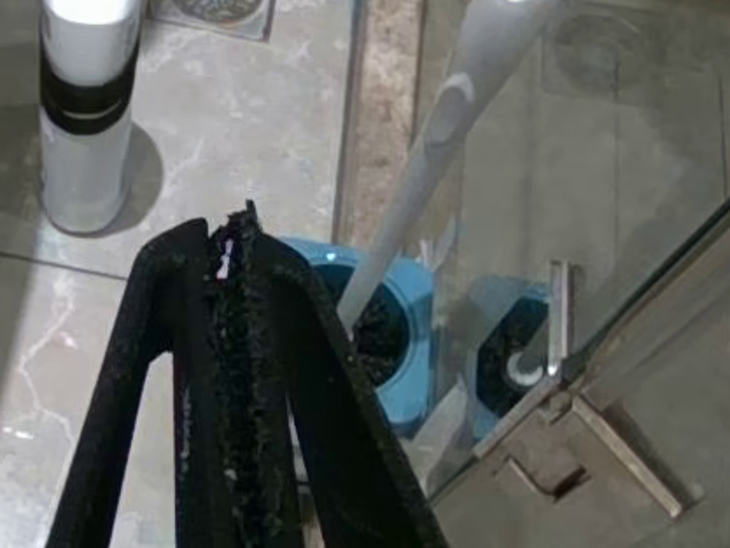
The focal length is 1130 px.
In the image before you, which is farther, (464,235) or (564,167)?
(464,235)

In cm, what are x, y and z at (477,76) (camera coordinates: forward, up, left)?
(43.5, 7.1, -3.8)

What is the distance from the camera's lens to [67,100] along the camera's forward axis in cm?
66.3

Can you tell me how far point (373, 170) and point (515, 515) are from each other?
358 mm

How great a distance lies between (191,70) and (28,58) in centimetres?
12.8

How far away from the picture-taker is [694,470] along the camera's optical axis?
431 millimetres

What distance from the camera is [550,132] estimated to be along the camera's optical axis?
0.53m

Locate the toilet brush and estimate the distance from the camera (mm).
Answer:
[471, 79], 438 mm

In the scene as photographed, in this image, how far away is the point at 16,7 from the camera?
87.2 centimetres

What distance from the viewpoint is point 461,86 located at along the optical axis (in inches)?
17.32

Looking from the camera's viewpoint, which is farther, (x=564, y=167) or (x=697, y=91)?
(x=564, y=167)

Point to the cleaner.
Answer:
(91, 60)

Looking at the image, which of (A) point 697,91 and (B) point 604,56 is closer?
(A) point 697,91

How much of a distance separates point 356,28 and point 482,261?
393mm

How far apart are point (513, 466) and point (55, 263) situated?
40.5 cm

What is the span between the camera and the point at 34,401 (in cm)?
73.0

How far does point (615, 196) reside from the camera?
44.3cm

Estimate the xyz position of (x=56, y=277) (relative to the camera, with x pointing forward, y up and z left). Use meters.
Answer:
(0.776, -0.003, 0.217)

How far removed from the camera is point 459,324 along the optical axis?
1.942 feet
